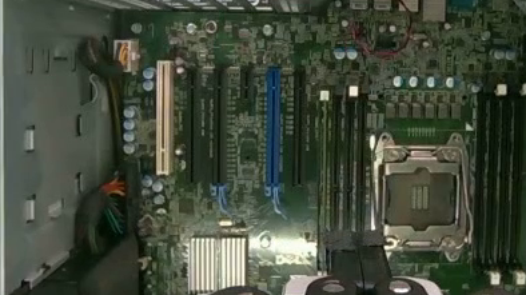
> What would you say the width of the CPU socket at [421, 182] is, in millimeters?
75 mm or so.
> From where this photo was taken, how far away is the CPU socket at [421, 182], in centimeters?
Roughly 41.8 cm.
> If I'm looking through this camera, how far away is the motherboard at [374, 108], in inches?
16.4 in from the camera.
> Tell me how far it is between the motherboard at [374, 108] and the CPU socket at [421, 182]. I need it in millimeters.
My estimate is 69 mm.
